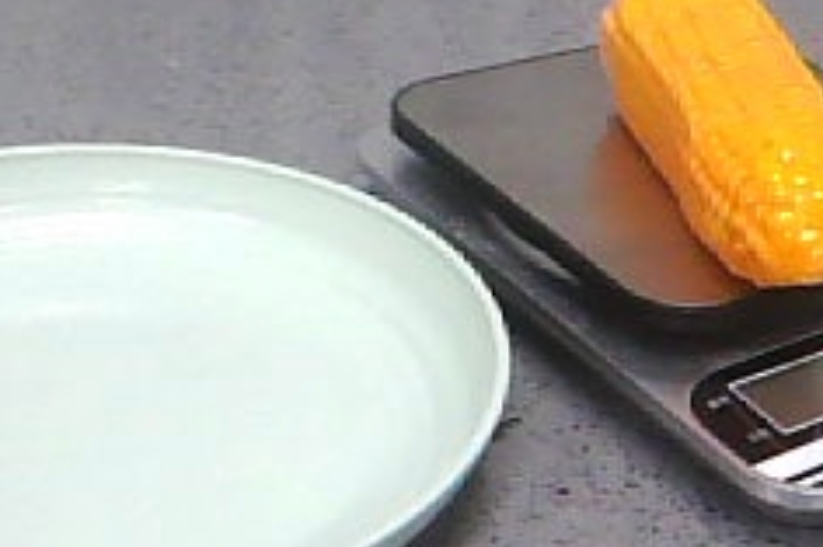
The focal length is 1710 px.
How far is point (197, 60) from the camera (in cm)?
58.5
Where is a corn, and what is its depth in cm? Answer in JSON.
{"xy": [720, 95], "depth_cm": 42.3}
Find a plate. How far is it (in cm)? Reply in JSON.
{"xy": [22, 416], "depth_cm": 39.3}
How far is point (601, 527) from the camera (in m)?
0.380
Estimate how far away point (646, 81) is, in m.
0.445
